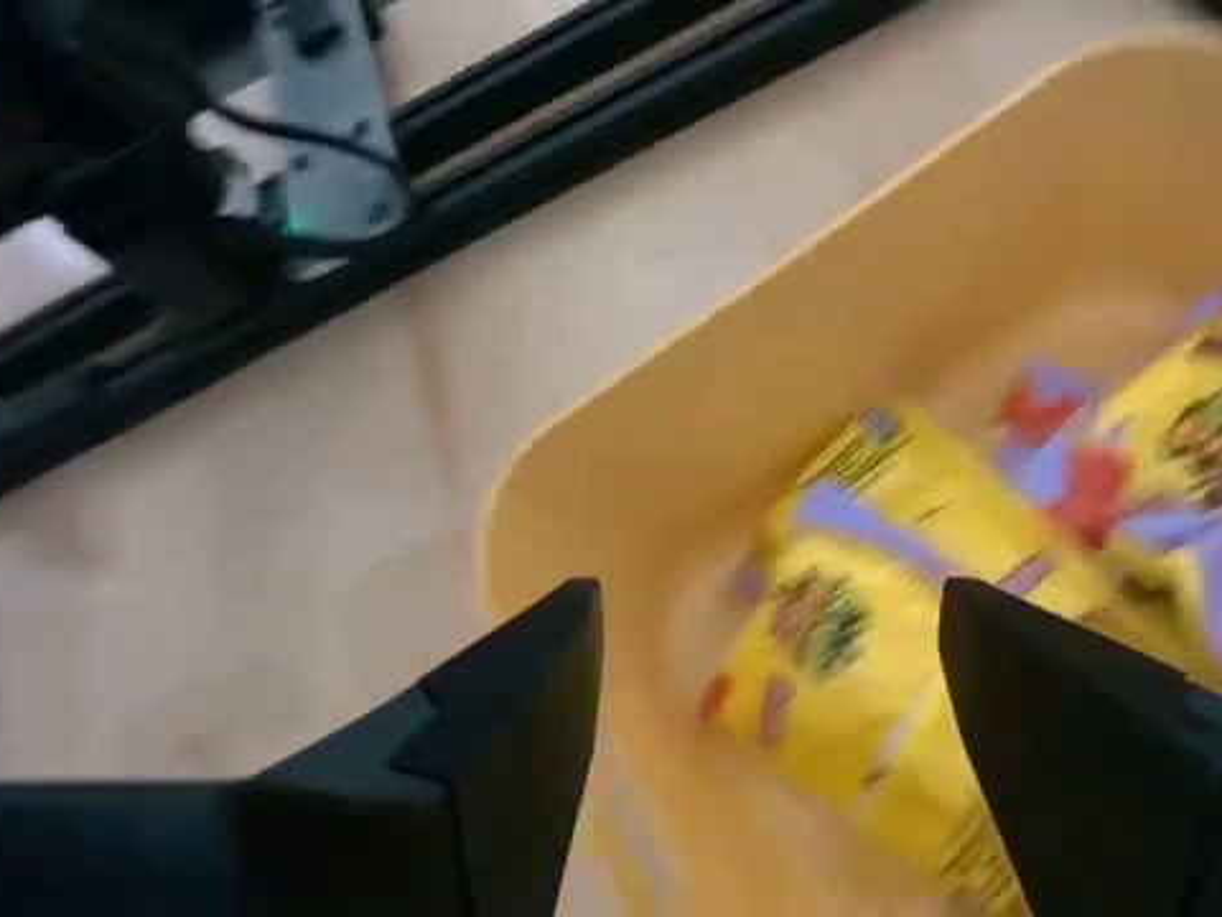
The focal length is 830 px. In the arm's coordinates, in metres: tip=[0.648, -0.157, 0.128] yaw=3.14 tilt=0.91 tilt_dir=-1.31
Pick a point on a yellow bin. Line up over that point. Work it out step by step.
Yellow bin: pixel (1129, 194)
Where the gripper would land: (868, 729)
Offset right in the image ≈ 0.081 m
Offset up in the image ≈ 0.124 m
Image right, in the arm's axes = (cos(yaw), sin(yaw)) = (cos(3.14), sin(3.14)) = (-1.000, 0.002)
Image up, in the arm's axes = (-sin(yaw), cos(yaw)) = (-0.002, -1.000)
Move = offset right × image right + offset up × image up = 0.081 × (-1.000, 0.002) + 0.124 × (-0.002, -1.000) = (-0.081, -0.124) m
Target = tip + move = (0.648, -0.157) + (-0.081, -0.124) = (0.567, -0.281) m
Distance to move = √((-0.081)² + (-0.124)²) = 0.148 m
Lined up before moving (within 0.02 m)? 0.148 ≥ 0.02, so no
